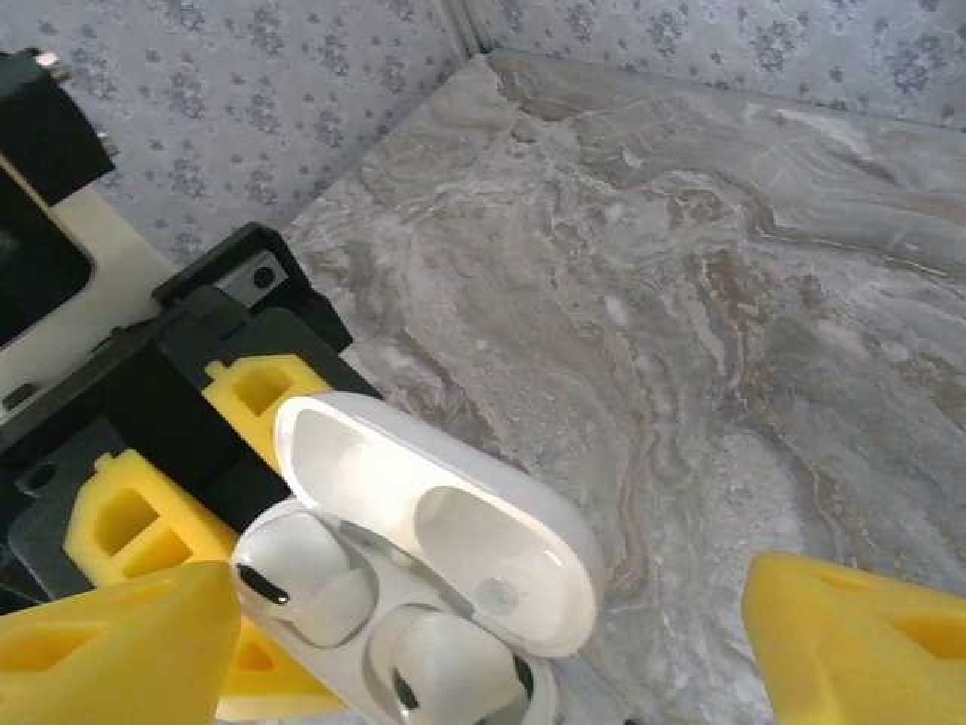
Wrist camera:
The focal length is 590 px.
For the proud earbud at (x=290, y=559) to be centred across the width of the image, it must move to the right.
If the robot picked up the proud earbud, it would carry it to the charging case at (x=455, y=532) by moving it to the right in the frame.
